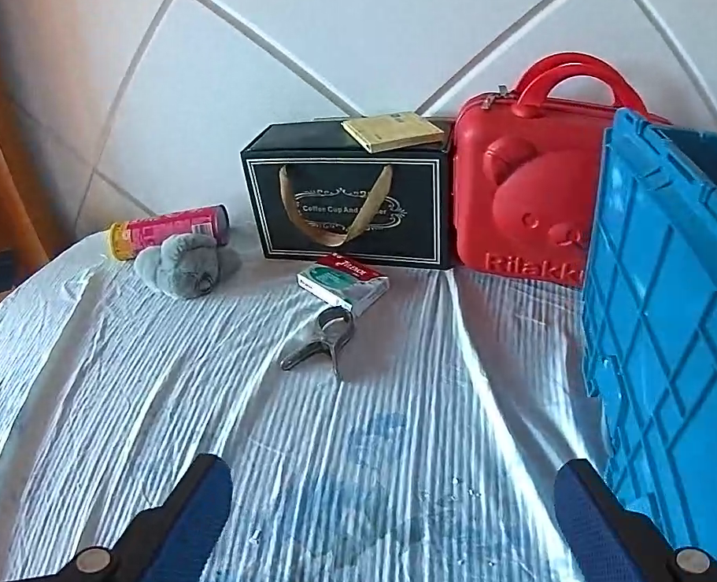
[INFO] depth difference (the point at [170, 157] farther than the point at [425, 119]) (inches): 6
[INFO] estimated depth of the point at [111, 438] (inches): 20
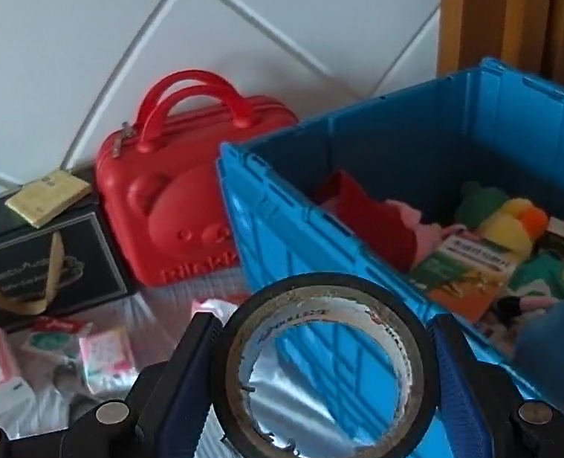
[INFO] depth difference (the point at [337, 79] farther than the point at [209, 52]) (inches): 5
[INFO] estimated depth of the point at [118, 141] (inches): 23
